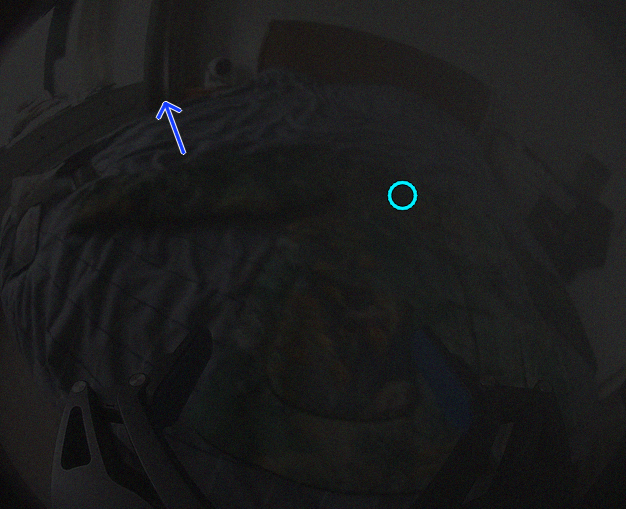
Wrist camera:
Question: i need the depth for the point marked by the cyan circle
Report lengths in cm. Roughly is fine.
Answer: About 47 centimetres.

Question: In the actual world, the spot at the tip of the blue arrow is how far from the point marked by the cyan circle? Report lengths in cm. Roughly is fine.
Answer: About 216 centimetres.

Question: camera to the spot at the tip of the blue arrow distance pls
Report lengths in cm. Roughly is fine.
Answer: About 148 centimetres.

